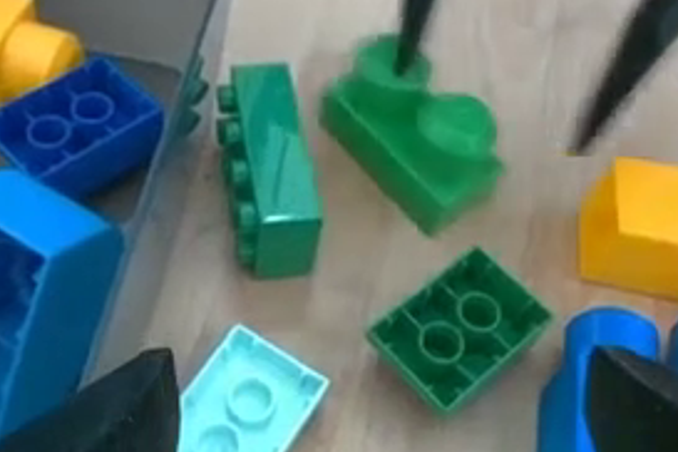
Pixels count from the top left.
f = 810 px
Query: Looking at this image, is the long green brick at (269, 165) too wide for a gripper whose fingers open to 1.2cm? (yes/no)
Result: yes
Query: With the long green brick at (269, 165) as the reference, is the pale cyan brick at (237, 430) down or up on screen?
Result: down
